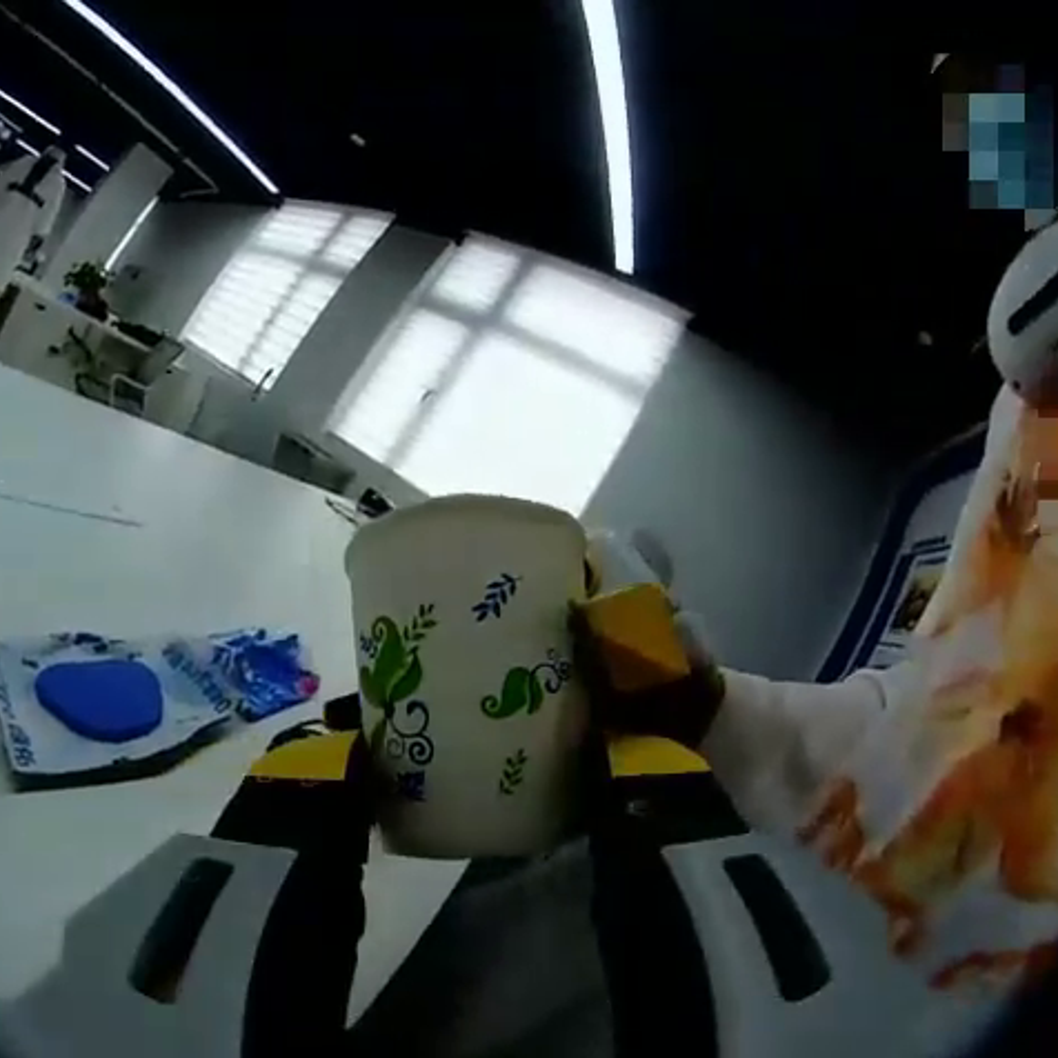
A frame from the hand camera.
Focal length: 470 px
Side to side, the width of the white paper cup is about 2.0 inches.
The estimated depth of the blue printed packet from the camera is 14.3 inches.
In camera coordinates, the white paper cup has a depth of 3.9 inches.
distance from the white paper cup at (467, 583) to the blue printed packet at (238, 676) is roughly 14.2 inches
